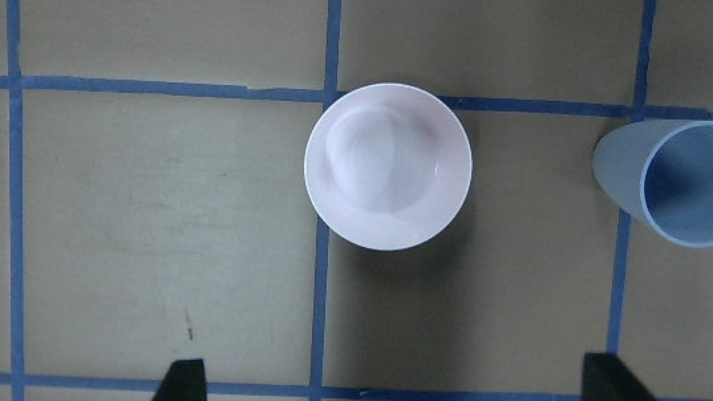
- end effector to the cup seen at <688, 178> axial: 0.286 metres.
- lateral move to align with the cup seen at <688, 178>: Right by 0.234 metres.
